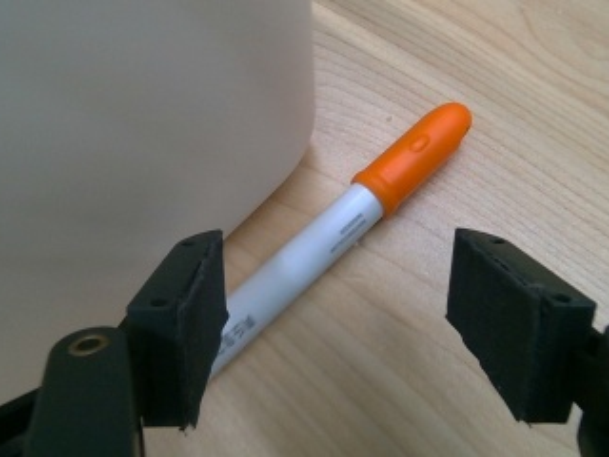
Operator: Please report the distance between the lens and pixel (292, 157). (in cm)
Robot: The camera is 13.3cm from pixel (292, 157).
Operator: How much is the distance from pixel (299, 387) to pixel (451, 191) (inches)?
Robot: Somewhere around 3.3in.
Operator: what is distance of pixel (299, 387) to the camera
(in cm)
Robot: 12.4cm.
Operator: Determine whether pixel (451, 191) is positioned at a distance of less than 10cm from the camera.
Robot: No.
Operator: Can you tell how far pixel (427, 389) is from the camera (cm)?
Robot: 12.1cm from the camera.
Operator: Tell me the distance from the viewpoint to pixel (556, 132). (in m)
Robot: Looks like 0.149m.
